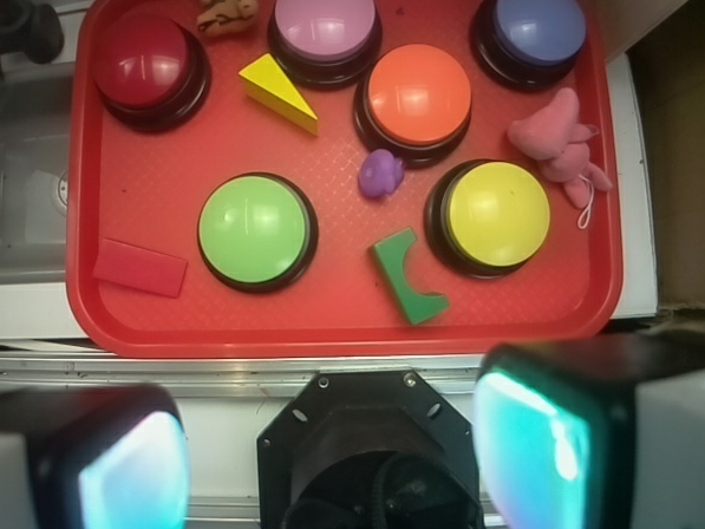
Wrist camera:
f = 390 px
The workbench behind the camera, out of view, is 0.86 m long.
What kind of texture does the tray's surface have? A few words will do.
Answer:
A fine, bumpy embossed pattern
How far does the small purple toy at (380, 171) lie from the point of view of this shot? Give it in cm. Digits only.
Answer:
26.2
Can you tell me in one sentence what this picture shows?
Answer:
A red tray holding colourful round push buttons, a few blocks and some small toys is seen from above, with dark gripper parts along the bottom edge.
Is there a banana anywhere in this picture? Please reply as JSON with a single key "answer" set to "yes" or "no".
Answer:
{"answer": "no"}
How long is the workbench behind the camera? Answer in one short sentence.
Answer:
The workbench is 0.86 m long.
